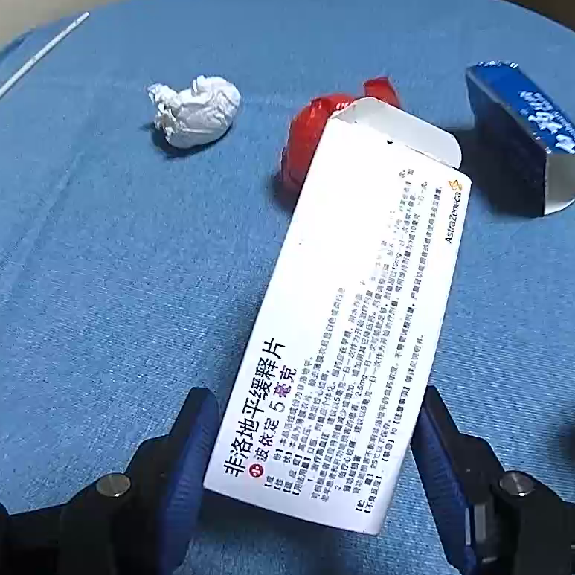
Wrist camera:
I'm wondering whether the long white medicine box near (x=355, y=306) is less wide than 30mm.
=> no
closer to camera: the blue tablecloth near (x=87, y=291) or the thin white stick near (x=7, y=85)?
=> The blue tablecloth is closer to the camera.
Estimate the camera's range to the crumpled white tissue near (x=195, y=111). Measure in millimeters.
=> The camera is 269mm from the crumpled white tissue near (x=195, y=111).
Could you tell me how far apart the thin white stick near (x=7, y=85) and the long white medicine box near (x=355, y=306) really are (millimeters)?
=> roughly 506mm
